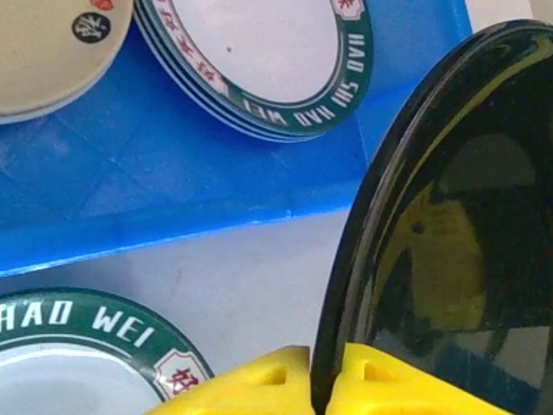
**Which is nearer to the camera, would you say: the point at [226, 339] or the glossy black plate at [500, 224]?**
the glossy black plate at [500, 224]

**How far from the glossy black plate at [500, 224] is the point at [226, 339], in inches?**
approx. 7.3 in

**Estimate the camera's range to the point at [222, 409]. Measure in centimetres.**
approx. 7.4 cm

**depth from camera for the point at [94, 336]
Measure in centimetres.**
approx. 25.5 cm

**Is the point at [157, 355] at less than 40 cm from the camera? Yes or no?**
yes

